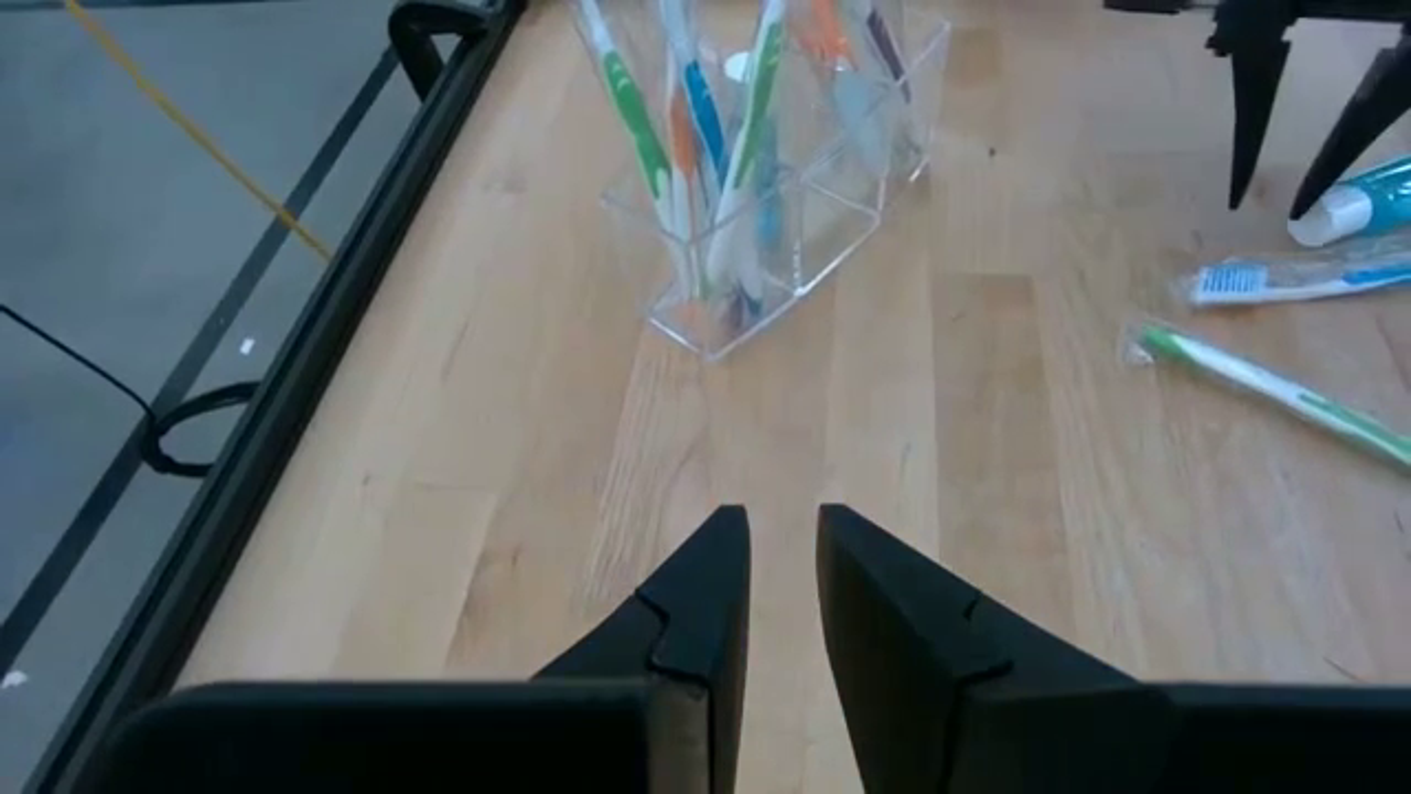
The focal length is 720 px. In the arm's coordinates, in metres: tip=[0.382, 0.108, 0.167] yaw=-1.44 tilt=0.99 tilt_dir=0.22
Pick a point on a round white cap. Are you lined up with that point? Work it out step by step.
Round white cap: pixel (1339, 217)
Where the gripper would land, going straight down: (808, 750)
Gap right in the picture ≈ 0.249 m
Gap up in the picture ≈ 0.201 m
Picture right, in the arm's axes = (cos(yaw), sin(yaw)) = (cos(-1.44), sin(-1.44)) = (0.130, -0.991)
Picture up, in the arm's axes = (-sin(yaw), cos(yaw)) = (0.991, 0.130)
Move = gap right × picture right + gap up × picture up = 0.249 × (0.130, -0.991) + 0.201 × (0.991, 0.130) = (0.232, -0.221) m
Goal = tip + move = (0.382, 0.108) + (0.232, -0.221) = (0.614, -0.113) m
Length of the move = √(0.232² + (-0.221)²) = 0.320 m
Lined up (within 0.02 m)? 0.320 ≥ 0.02, so no
